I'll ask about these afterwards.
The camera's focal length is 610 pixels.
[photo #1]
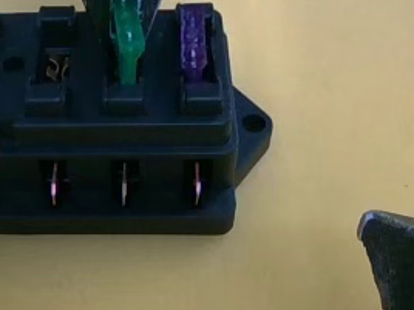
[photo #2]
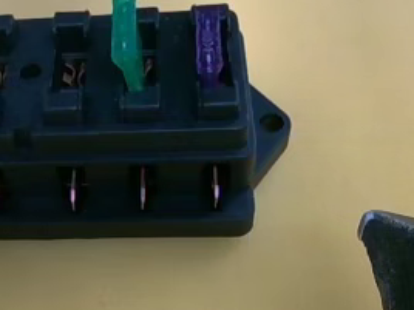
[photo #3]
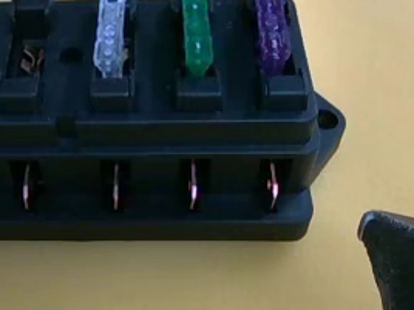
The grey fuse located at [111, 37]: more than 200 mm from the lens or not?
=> no
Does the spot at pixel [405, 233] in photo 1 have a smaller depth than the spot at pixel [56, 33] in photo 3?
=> yes
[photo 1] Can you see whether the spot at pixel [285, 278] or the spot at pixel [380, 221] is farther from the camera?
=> spot at pixel [285, 278]
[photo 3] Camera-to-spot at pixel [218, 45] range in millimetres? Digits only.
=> 124
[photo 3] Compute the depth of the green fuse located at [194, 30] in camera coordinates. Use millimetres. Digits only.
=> 117
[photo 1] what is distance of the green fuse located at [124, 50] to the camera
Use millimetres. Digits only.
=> 115
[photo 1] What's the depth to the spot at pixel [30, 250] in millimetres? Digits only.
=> 132
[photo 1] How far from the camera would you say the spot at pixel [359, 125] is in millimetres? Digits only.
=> 155
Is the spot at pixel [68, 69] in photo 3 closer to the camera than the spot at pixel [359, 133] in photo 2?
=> yes
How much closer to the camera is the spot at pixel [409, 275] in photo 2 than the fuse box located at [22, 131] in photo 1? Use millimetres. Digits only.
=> 20
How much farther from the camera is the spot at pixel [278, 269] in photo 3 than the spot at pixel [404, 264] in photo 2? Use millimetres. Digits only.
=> 29
